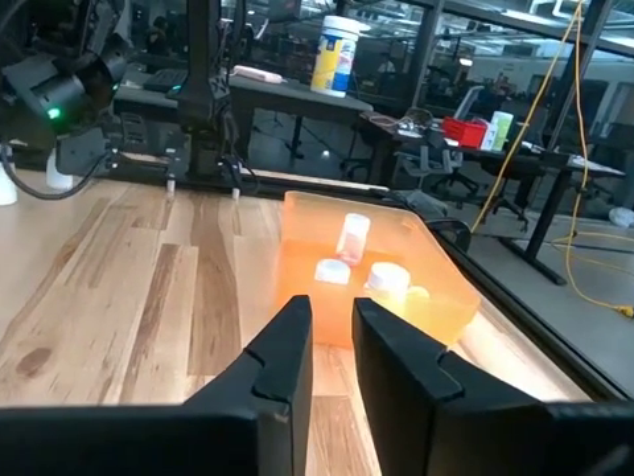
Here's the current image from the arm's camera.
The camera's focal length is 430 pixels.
The depth at the point at 266,119 is 11ft.
The depth at the point at 556,165 is 9ft.
The depth at the point at 609,274 is 11ft.
